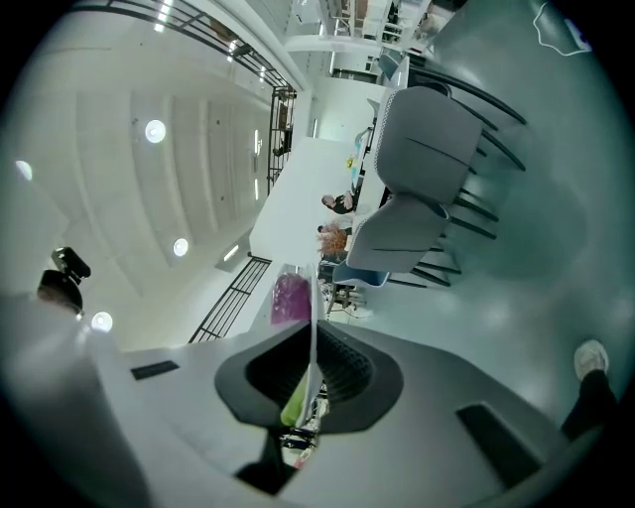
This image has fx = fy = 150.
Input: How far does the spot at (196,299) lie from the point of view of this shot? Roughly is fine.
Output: 392 cm
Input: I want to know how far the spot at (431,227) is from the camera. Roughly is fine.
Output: 54 cm
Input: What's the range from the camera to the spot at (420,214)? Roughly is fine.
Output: 52 cm
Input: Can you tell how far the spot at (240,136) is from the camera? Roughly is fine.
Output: 564 cm
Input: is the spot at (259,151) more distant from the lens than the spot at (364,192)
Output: yep
